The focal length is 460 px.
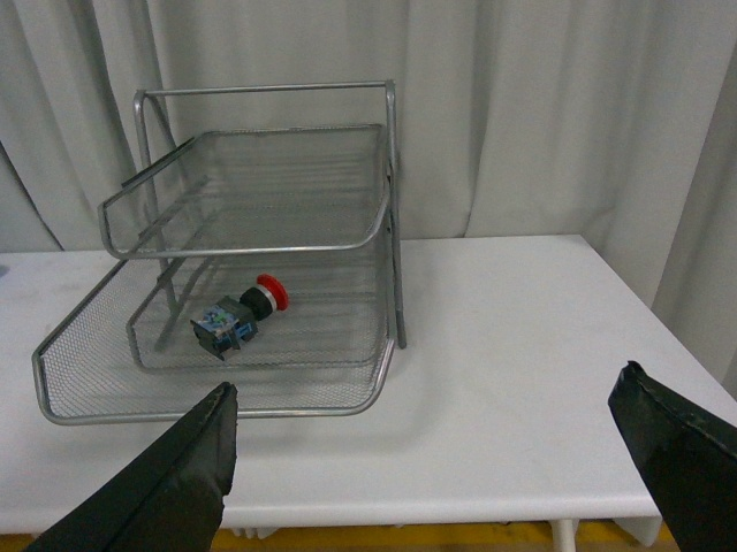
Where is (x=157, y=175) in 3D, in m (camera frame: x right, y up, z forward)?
(-0.236, 0.119, 0.508)

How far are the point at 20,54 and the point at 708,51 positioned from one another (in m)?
0.852

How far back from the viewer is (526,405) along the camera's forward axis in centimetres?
43.4

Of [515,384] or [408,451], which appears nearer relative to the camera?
[408,451]

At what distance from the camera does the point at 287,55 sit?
585mm

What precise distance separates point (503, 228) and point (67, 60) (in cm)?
63.9

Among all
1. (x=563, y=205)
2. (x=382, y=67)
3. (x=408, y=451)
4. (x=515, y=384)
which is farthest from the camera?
(x=563, y=205)

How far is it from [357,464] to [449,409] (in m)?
0.103

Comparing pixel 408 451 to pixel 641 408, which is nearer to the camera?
pixel 641 408

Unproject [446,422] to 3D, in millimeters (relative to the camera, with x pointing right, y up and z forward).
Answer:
(71, -130, 420)

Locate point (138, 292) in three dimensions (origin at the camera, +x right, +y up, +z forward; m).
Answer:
(-0.232, -0.011, 0.460)

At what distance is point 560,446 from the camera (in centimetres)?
39.3

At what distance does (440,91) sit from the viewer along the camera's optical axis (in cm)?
60.8

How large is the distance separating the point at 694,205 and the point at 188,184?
0.720 meters

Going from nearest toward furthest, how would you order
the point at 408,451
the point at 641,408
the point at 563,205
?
the point at 641,408
the point at 408,451
the point at 563,205

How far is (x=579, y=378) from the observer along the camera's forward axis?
1.515ft

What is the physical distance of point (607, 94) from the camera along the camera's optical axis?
2.004 feet

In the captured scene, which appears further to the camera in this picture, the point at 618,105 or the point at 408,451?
the point at 618,105

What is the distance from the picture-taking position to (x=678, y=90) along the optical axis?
0.570 m

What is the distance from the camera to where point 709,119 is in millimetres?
568

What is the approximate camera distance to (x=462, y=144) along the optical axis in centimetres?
64.7

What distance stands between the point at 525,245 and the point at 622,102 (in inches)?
9.10

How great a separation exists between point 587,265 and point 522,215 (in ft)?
0.403
